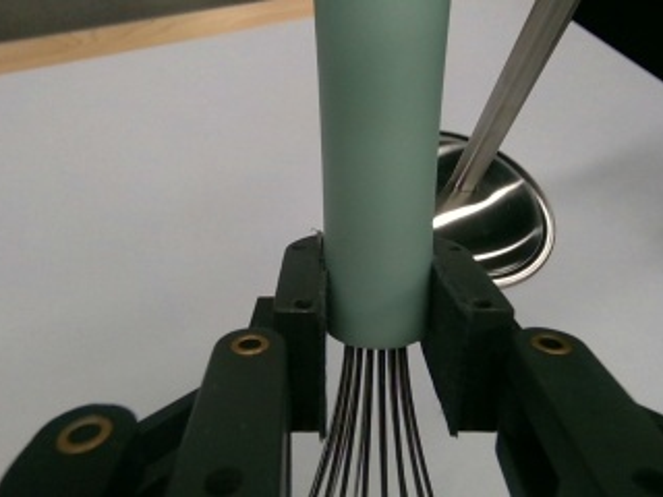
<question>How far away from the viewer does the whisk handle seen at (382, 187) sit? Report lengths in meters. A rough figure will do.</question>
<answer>It's about 0.08 meters away.</answer>
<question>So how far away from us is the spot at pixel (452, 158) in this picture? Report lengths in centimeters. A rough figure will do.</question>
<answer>Maybe 34 centimeters.</answer>
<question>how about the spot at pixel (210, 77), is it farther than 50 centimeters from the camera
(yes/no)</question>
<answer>no</answer>
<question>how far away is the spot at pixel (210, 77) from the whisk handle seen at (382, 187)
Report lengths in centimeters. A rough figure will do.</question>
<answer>I'd say 34 centimeters.</answer>
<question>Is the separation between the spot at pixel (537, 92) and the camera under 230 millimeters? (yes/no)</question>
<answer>no</answer>
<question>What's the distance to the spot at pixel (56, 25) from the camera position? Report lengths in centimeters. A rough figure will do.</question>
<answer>I'd say 141 centimeters.</answer>
